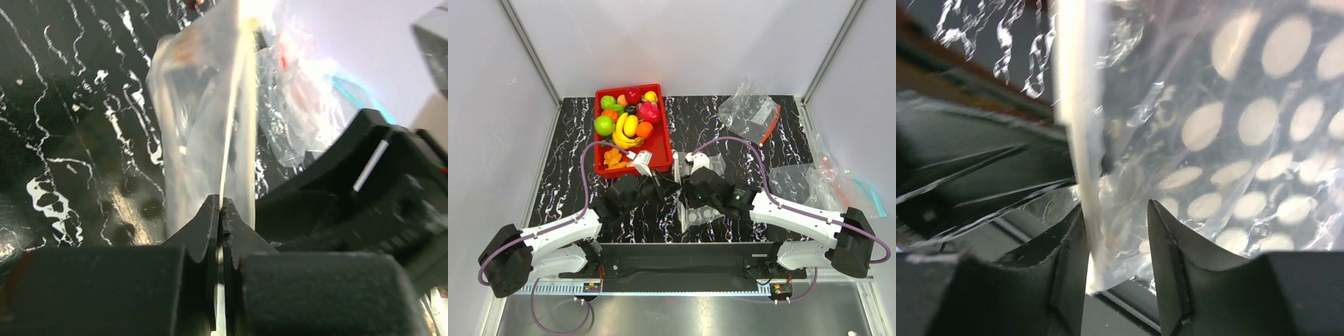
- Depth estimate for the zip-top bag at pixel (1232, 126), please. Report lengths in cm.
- 25.9cm, roughly.
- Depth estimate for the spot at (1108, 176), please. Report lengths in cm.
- 29.6cm, roughly.
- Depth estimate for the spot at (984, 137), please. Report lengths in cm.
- 9.3cm, roughly.
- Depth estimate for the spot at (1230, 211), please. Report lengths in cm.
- 26.5cm, roughly.
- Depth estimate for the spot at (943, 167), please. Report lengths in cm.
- 9.7cm, roughly.
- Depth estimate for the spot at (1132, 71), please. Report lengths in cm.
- 28.0cm, roughly.
